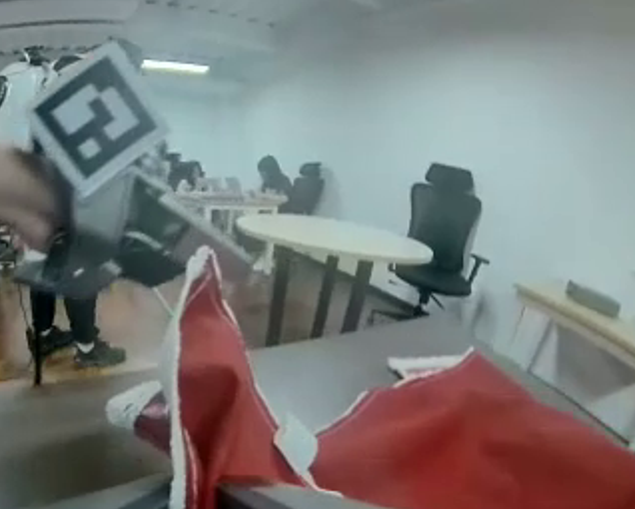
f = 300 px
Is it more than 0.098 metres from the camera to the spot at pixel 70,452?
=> yes
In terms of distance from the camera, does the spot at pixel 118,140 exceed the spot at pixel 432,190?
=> no
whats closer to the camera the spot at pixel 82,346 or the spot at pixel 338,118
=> spot at pixel 82,346
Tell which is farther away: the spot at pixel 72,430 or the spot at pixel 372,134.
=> spot at pixel 372,134
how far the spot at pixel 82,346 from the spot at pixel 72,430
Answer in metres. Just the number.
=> 1.49
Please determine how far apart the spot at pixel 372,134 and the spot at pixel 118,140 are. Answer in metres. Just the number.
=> 3.09
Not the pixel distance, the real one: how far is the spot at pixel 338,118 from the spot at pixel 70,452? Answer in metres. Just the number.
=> 3.50
